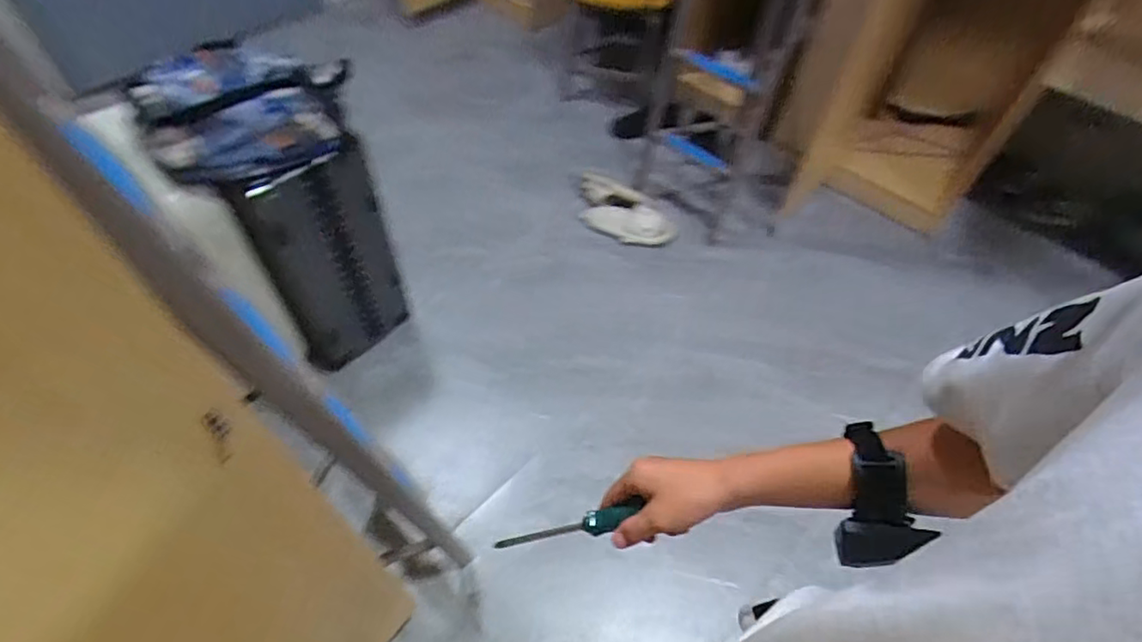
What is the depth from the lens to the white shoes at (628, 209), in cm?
174.7
